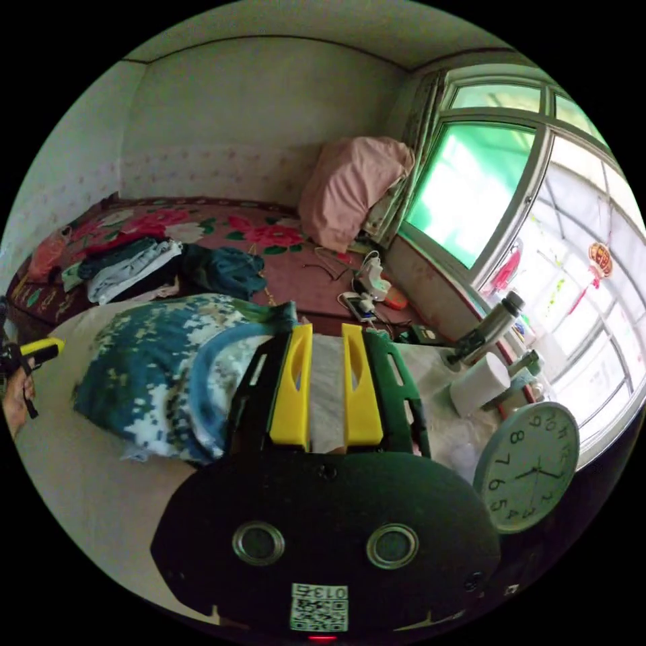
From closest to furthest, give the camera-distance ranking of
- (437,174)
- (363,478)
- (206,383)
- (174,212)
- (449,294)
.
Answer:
(363,478) < (206,383) < (449,294) < (437,174) < (174,212)

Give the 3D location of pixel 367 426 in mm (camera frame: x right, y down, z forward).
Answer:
(16, 36, 62)

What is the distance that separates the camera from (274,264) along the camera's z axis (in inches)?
35.47

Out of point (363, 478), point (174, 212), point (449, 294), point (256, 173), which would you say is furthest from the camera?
point (256, 173)

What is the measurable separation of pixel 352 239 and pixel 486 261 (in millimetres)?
856

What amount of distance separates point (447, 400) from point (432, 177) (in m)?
1.55

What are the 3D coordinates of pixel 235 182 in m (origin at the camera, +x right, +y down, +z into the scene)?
(-0.963, -1.586, 1.546)

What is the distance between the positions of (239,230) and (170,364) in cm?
129.3

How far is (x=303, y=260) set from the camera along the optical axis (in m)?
1.00

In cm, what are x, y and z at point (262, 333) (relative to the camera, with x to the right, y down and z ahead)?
(-8.7, 0.6, 25.5)

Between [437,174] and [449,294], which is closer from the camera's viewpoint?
[449,294]

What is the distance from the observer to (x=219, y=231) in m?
1.08

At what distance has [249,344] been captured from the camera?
23.3cm

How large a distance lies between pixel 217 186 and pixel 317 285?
191.4cm

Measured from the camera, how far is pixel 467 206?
2.698 feet

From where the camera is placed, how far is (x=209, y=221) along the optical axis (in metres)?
1.18

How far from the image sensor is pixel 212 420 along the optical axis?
16.9cm

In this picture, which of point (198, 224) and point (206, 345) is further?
point (198, 224)

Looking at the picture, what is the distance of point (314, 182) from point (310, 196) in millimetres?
155

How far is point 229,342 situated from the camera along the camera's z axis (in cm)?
22.3

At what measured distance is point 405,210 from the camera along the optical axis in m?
1.16

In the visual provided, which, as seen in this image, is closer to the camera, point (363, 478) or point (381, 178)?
point (363, 478)

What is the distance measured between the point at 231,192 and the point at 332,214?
55.69 inches
